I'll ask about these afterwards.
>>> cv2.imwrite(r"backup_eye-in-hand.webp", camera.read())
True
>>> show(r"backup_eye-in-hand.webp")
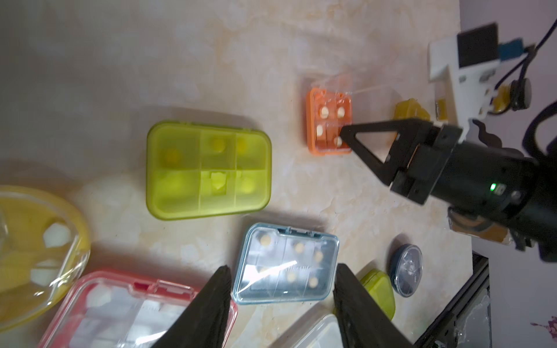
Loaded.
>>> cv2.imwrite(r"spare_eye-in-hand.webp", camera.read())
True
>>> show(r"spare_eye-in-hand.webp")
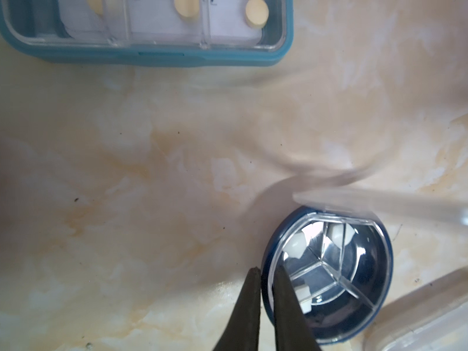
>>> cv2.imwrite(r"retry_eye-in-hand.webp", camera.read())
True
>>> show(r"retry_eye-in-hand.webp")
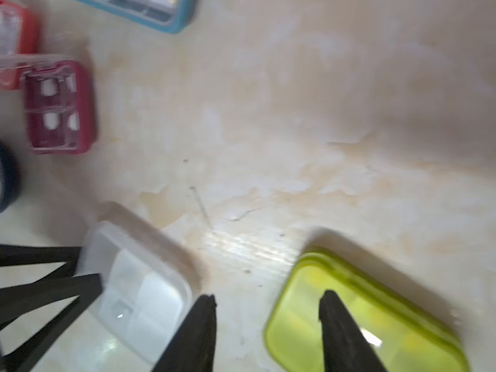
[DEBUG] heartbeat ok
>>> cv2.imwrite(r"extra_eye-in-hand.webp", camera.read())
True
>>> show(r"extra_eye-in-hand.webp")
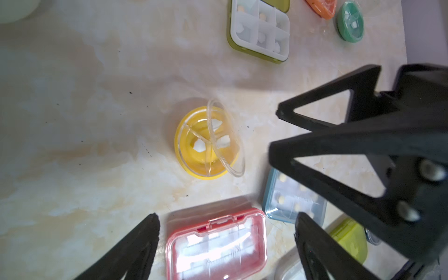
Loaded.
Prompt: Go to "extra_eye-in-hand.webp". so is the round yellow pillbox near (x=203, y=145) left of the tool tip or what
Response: Yes.

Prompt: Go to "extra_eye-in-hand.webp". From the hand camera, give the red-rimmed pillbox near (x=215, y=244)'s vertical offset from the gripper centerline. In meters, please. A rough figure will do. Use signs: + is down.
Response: 0.09

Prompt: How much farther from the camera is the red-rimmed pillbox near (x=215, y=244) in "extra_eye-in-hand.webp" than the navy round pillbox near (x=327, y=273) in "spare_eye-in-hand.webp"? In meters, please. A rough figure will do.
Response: 0.06

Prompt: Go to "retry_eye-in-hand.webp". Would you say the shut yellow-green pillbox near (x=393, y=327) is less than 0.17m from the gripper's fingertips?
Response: Yes.

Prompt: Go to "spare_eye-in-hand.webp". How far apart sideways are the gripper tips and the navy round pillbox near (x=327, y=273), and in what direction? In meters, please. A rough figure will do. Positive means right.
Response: 0.04

